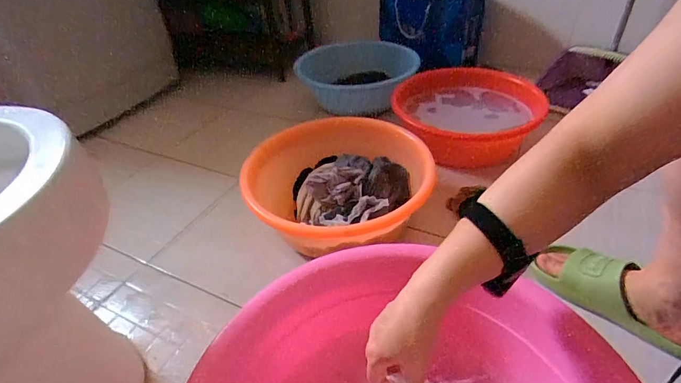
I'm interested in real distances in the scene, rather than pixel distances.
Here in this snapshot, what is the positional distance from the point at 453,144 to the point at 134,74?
0.869 metres

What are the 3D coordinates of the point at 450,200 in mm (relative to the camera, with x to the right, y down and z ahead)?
(232, 18, 819)

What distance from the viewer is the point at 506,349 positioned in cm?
50.4

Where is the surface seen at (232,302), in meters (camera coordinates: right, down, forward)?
(-0.193, 0.198, 0.693)

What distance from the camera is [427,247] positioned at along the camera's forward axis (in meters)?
0.537

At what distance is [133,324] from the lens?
671mm

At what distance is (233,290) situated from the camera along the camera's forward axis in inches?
28.07

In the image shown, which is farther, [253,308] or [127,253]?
[127,253]

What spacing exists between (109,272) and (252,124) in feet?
2.351

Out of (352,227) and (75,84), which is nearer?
(352,227)

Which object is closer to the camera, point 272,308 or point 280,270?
point 272,308

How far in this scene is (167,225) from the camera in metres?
0.855

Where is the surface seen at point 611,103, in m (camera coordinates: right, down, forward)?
(0.232, -0.075, 0.331)

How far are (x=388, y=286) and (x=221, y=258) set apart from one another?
37.9 centimetres

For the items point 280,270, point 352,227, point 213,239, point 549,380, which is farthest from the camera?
point 213,239

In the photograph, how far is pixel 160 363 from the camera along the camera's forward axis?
2.033 ft

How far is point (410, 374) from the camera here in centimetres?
42.2

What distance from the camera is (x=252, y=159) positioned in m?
0.856

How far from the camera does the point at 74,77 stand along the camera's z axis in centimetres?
108.3

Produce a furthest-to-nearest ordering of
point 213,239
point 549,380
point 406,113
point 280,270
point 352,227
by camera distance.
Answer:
point 406,113 > point 213,239 > point 280,270 > point 352,227 > point 549,380

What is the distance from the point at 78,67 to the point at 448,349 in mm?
1133

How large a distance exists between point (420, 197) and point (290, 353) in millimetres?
318

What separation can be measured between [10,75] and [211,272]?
2.780 feet
